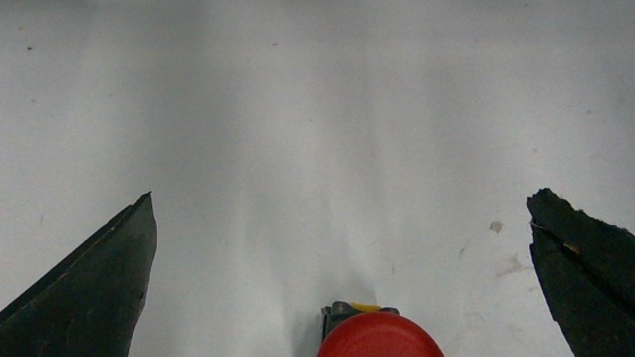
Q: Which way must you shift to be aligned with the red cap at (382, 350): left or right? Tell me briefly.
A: Measured against the claw, the red cap at (382, 350) lies right.
